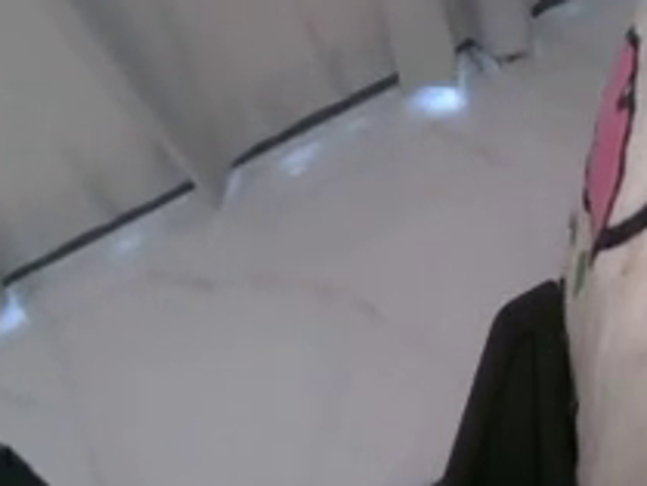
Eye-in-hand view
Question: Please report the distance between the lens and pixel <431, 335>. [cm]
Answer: From the lens, pixel <431, 335> is about 138.0 cm away.

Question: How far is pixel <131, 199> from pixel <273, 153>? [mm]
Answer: Pixel <131, 199> and pixel <273, 153> are 237 mm apart.

